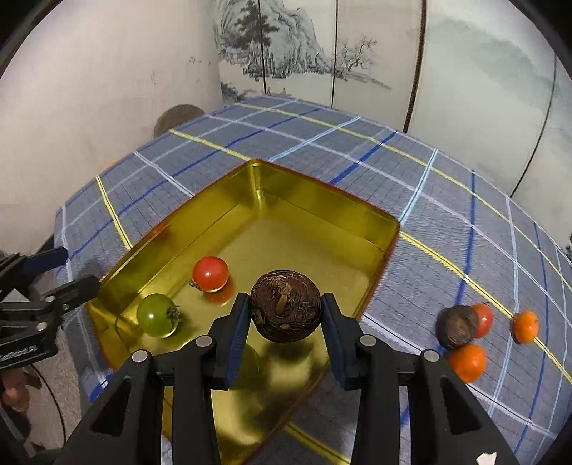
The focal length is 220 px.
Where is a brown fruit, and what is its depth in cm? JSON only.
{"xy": [286, 307], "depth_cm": 10.3}
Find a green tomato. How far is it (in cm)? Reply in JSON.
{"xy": [158, 314], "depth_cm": 14.2}
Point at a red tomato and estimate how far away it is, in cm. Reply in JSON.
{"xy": [211, 273], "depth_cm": 17.1}
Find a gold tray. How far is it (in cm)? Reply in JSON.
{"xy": [322, 211], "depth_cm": 22.9}
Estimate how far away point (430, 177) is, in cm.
30.5
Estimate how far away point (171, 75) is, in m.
1.089
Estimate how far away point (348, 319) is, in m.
0.092
